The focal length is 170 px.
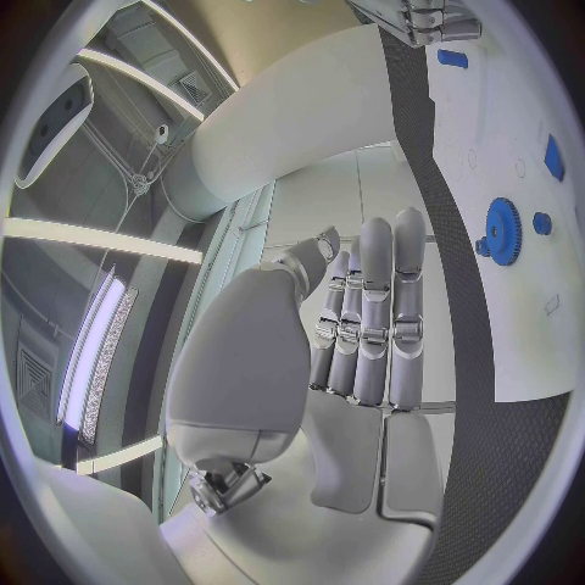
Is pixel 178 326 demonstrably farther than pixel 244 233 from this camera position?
No

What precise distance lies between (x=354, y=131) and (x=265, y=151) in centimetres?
63.8

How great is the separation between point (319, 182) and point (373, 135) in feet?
2.343

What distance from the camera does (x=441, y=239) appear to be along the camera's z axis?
28.4 centimetres

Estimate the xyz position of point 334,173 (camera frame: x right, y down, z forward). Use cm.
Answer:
(38.4, -94.8, 144.0)

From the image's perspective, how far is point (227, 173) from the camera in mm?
1217

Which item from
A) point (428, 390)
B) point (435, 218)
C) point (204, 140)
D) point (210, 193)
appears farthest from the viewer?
point (210, 193)

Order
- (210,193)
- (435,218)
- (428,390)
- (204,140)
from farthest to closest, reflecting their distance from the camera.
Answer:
(210,193) → (204,140) → (428,390) → (435,218)

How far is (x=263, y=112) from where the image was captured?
2.704 ft

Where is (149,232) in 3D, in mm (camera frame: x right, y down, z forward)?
(-1640, -560, 1391)

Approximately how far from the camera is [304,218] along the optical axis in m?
1.407

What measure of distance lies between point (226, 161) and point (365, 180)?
1190 mm

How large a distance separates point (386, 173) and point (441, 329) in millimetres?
1113

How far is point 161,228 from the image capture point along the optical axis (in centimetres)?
136.8

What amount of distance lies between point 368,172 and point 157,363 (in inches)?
100.84

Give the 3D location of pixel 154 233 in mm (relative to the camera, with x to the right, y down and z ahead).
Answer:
(-1449, -502, 1299)

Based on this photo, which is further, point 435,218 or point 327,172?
point 327,172

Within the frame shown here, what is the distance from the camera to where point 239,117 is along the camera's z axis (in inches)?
33.81

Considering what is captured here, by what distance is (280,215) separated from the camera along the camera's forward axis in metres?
1.558

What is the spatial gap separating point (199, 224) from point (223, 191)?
71.0 centimetres

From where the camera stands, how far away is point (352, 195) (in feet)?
4.141

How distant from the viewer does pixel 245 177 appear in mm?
1243

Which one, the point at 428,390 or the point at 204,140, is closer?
the point at 428,390
